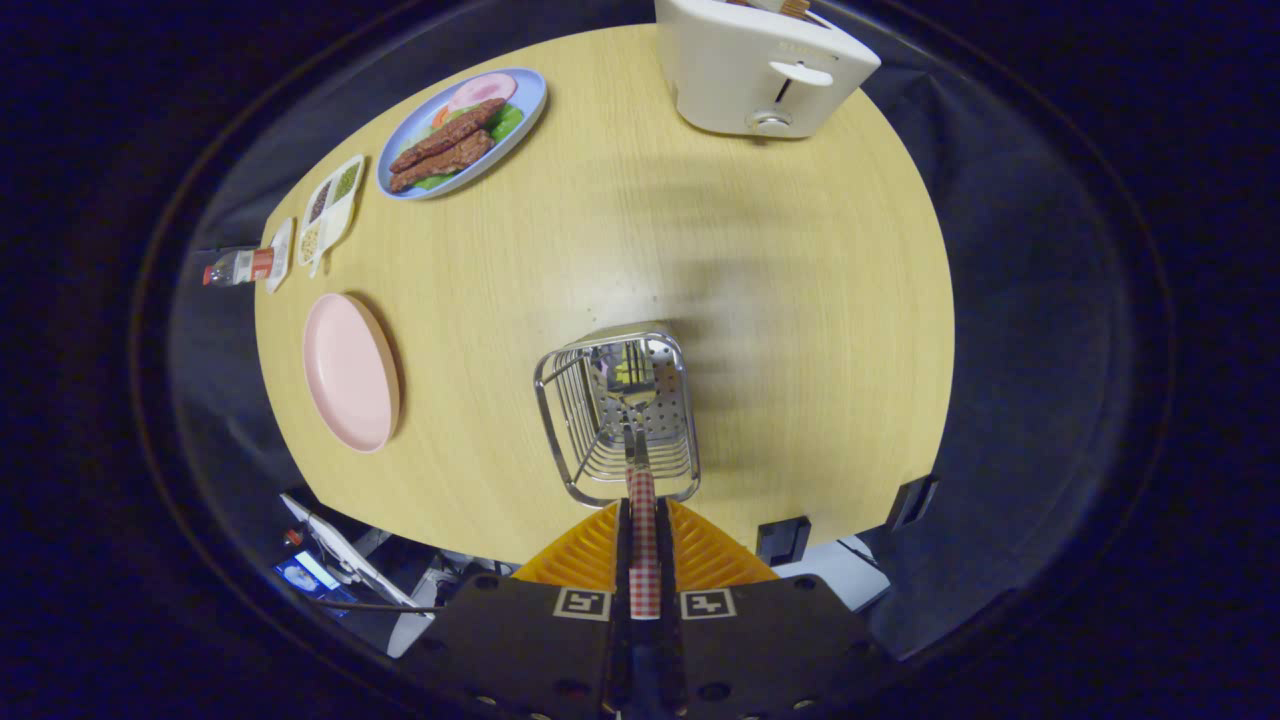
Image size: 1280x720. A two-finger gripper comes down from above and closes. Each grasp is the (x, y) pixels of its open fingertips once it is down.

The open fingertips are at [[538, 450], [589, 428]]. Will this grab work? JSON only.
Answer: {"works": true}

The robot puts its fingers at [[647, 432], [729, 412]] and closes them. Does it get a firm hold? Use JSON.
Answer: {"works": true}

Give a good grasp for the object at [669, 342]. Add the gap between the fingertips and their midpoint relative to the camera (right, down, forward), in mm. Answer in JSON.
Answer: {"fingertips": [[656, 407], [715, 400]], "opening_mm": 38, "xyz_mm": [23, 27, 201]}

